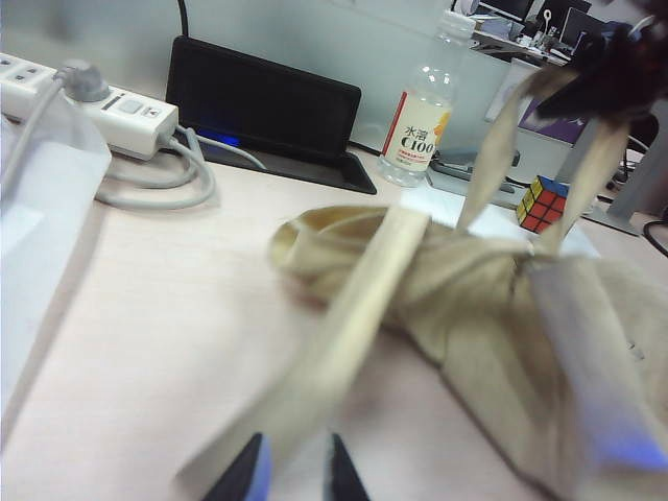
side-to-side offset of the white power strip from fingertips
Use centimeters. Leave out the unit. Use signs: + is right.
=> -18.1
please estimate depth for the white power strip
Use centimeters. Leave out the unit.
=> 41.9
Quick one: lateral offset from the jaws to the bag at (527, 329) in centimeters? Leave out the unit. Positive means right.
=> +12.6
how far ahead along the gripper direction is the bag
Use centimeters. Leave out the unit.
=> 17.9
